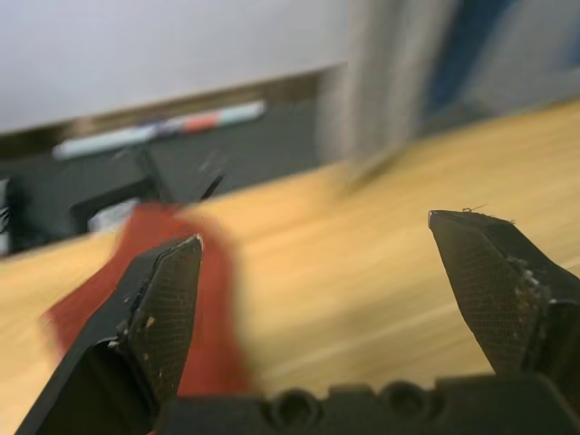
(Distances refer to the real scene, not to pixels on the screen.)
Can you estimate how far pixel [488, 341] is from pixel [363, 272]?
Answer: about 11.2 centimeters
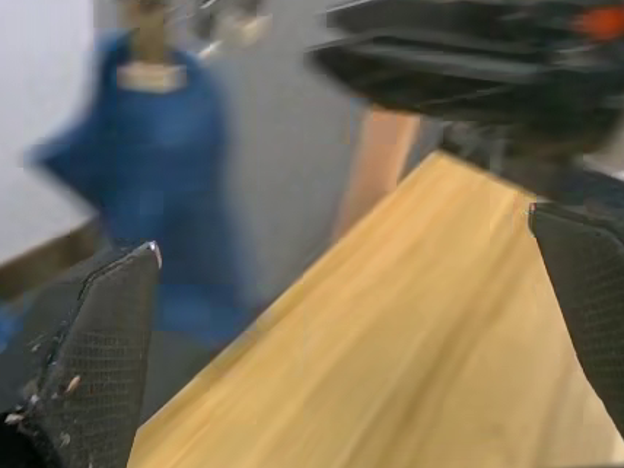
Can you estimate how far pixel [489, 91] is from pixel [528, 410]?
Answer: about 28.0 centimeters
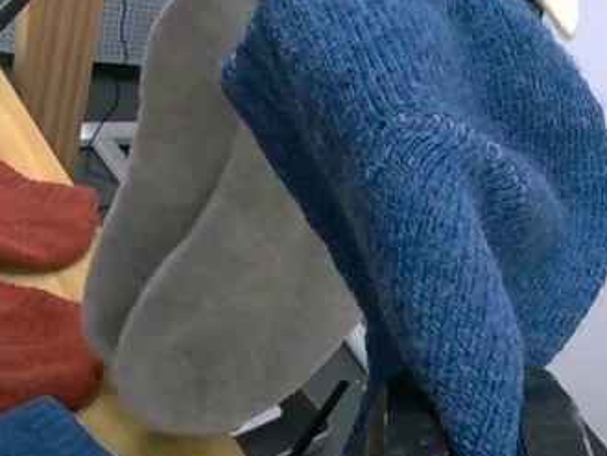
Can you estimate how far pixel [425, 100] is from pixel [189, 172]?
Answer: about 15.2 centimeters
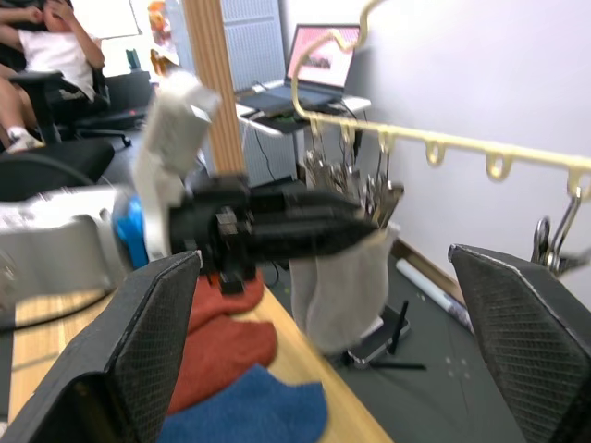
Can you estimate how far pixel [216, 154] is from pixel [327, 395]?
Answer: about 38.3 centimeters
